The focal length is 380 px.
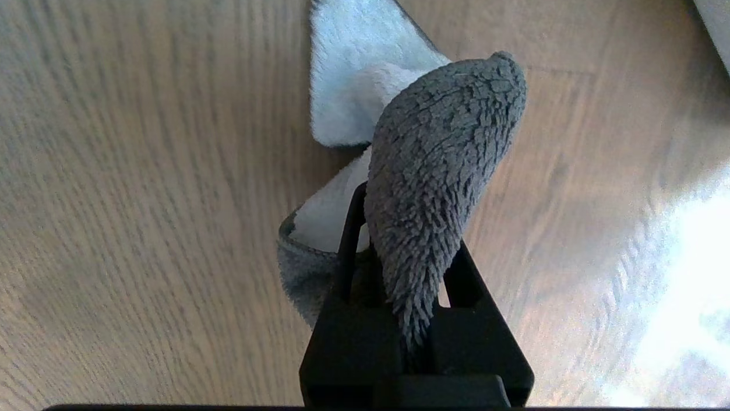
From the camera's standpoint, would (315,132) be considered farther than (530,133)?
No

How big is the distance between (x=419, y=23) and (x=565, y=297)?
306 mm

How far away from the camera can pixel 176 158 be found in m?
0.188

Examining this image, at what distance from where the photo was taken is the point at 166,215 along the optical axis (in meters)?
0.196

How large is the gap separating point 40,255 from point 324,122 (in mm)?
154

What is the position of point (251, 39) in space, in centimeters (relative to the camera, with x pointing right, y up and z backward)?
(-5.5, 8.0, -18.3)

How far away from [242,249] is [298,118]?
8.3 cm

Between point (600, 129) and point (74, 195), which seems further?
point (600, 129)

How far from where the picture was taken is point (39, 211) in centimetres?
17.2

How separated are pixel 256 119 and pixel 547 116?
0.210 m

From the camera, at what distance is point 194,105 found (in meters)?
0.183

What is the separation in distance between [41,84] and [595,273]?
45.2cm

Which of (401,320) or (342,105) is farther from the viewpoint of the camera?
(342,105)

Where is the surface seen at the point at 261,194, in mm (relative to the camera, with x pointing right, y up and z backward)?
(-58, 6, -213)

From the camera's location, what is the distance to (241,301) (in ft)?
0.764

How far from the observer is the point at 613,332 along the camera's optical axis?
44.9cm

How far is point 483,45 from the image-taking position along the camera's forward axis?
0.237 m

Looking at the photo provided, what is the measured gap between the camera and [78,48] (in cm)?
15.7

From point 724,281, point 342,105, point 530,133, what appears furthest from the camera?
point 724,281

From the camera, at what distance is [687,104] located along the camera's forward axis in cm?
34.7

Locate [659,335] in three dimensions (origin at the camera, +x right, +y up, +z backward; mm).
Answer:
(397, -175, -504)

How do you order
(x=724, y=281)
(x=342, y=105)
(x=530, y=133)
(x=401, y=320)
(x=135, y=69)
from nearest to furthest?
(x=401, y=320), (x=135, y=69), (x=342, y=105), (x=530, y=133), (x=724, y=281)

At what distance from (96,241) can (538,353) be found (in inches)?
15.93
